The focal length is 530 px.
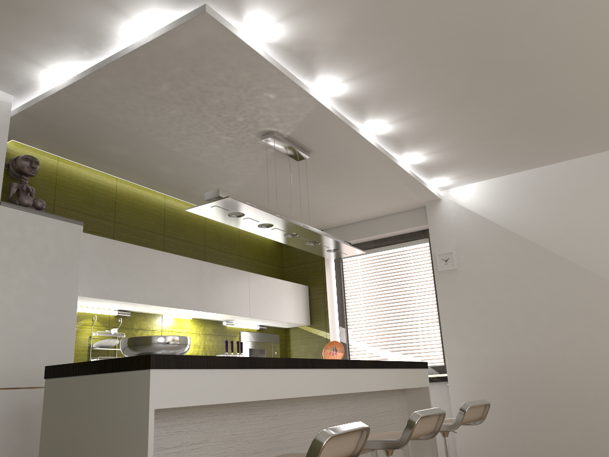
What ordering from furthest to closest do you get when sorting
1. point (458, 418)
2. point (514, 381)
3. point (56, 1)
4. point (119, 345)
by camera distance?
point (514, 381), point (119, 345), point (458, 418), point (56, 1)

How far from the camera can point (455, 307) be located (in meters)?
4.84

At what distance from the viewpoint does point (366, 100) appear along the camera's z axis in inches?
136

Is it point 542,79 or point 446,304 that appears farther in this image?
point 446,304

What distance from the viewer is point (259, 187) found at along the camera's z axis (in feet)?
15.0

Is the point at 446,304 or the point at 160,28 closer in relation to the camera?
the point at 160,28

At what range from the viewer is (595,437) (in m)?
4.05

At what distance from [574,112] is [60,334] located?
372cm

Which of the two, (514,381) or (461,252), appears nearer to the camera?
(514,381)

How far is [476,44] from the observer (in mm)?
2929

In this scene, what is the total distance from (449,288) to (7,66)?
388 cm

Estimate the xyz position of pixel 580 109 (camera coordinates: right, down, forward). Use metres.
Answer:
(1.94, -0.84, 3.72)

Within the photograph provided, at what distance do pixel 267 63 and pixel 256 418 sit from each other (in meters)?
1.87

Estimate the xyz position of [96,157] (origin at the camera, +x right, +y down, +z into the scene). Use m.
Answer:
(-1.52, -0.51, 3.84)

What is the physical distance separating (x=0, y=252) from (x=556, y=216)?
13.7ft

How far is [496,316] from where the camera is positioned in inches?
182

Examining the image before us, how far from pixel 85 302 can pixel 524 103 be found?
3.32 m

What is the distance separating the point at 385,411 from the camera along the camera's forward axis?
3989mm

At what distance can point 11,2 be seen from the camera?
7.98 ft

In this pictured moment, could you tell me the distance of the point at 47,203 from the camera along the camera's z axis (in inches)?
147

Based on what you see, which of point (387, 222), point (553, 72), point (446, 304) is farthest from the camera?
point (387, 222)

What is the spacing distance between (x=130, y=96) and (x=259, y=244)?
115 inches

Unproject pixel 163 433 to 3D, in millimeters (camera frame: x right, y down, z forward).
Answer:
(-587, 851, 2190)
